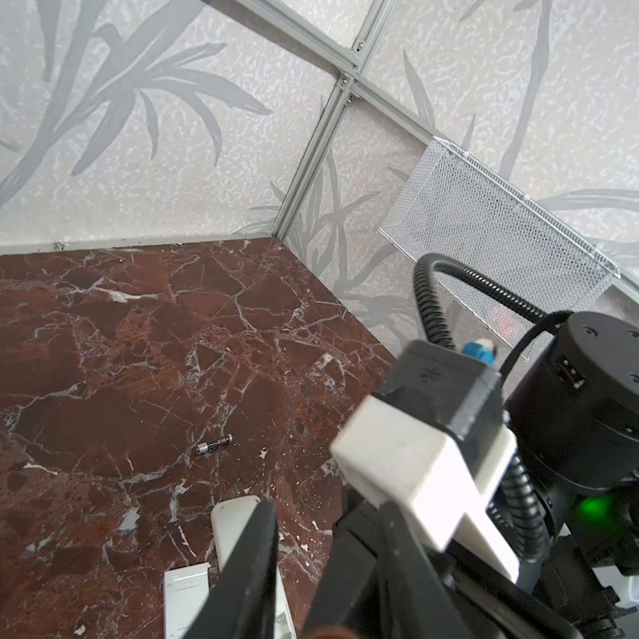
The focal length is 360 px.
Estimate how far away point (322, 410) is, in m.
0.561
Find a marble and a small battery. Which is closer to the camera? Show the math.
Marble: at (30, 384), depth ~ 37.5 cm
Small battery: at (207, 447), depth ~ 41.5 cm
Compare the depths: 37.5 < 41.5
Closer to the camera: marble
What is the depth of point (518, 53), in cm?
60.8
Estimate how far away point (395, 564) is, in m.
0.075
